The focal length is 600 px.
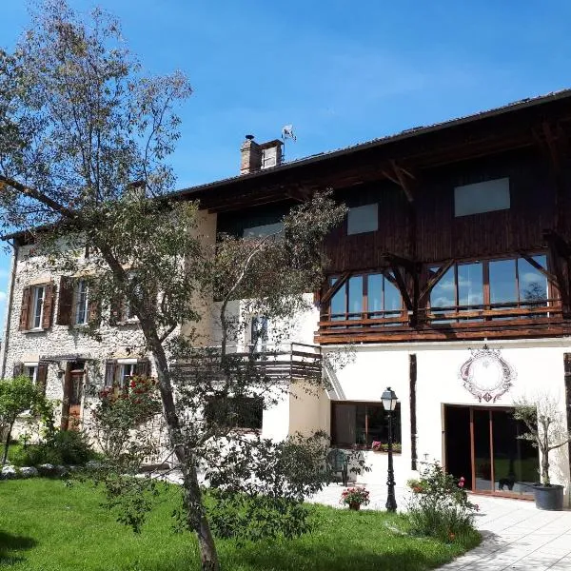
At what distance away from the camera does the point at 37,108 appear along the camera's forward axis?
7.41 meters

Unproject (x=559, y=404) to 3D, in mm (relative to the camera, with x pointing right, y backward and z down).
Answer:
(5936, -12977, 2591)

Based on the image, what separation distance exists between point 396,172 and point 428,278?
2.85m

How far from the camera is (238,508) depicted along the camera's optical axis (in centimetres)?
679

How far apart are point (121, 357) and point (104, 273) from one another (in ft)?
44.0

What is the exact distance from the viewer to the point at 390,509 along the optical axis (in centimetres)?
1110

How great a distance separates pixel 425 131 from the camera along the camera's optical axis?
14.2 m

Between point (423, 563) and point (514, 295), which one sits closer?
point (423, 563)

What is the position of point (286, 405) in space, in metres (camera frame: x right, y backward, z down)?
(0.04, -15.83, 3.19)

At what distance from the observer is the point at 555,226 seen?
13.7 meters

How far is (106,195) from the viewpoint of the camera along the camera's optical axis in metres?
7.42

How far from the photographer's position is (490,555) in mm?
8398

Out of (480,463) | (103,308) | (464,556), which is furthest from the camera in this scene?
(480,463)

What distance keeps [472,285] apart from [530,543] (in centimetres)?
692

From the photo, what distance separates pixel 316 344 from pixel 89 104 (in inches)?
432

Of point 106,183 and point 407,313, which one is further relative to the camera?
point 407,313

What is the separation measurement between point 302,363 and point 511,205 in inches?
259

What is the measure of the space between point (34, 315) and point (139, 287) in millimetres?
18759

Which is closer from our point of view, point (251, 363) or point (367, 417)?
point (251, 363)

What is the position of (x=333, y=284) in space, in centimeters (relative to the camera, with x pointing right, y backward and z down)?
(137, -1711, -4)

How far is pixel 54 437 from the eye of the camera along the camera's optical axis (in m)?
16.4

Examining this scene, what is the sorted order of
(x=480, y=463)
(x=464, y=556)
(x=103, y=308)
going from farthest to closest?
(x=480, y=463) > (x=464, y=556) > (x=103, y=308)

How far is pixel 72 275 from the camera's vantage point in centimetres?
730
